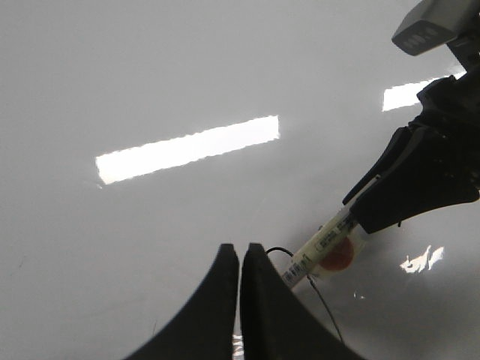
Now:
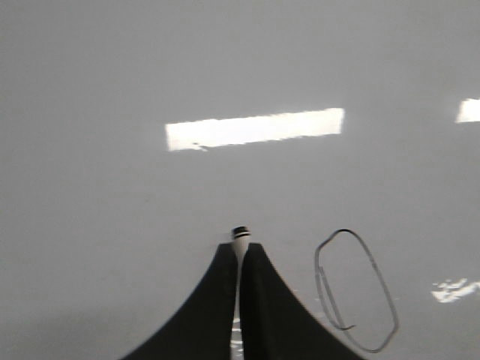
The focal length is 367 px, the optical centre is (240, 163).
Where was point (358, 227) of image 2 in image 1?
[291, 243]
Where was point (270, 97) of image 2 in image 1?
[171, 111]
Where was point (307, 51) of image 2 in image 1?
[208, 55]
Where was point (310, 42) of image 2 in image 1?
[209, 45]
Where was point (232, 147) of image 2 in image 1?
[132, 175]
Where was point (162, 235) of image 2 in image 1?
[48, 304]
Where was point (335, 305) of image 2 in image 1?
hidden
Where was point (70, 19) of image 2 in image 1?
out of view
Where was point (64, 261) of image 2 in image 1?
out of view
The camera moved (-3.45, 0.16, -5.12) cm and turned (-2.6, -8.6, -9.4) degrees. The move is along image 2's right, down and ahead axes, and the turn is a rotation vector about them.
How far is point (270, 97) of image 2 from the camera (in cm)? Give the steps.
Match in image 1: (171, 111)
Lens distortion: small
With the camera's turn undone = (171, 111) rotated by (2.6, 8.6, 9.4) degrees = (237, 89)
Disparity in x = 237 - 270 = -33 px
Pixels from centre = 237 - 240 = -3 px
Depth = (focal length · move right - pixels from centre · move ahead) / disparity = (367 · (-3.45) - (-3) · (-5.12)) / (-33) = (-1266.15 - 15.36) / (-33) = -1281.51 / (-33) = 38.8 cm
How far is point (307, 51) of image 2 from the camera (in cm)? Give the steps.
Match in image 1: (208, 55)
Lens distortion: small
With the camera's turn undone = (208, 55) rotated by (2.6, 8.6, 9.4) degrees = (283, 37)
Disparity in x = 283 - 307 = -24 px
Pixels from centre = 283 - 240 = 43 px
Depth = (focal length · move right - pixels from centre · move ahead) / disparity = (367 · (-3.45) - 43 · (-5.12)) / (-24) = (-1266.15 - (-220.16)) / (-24) = -1045.99 / (-24) = 43.6 cm
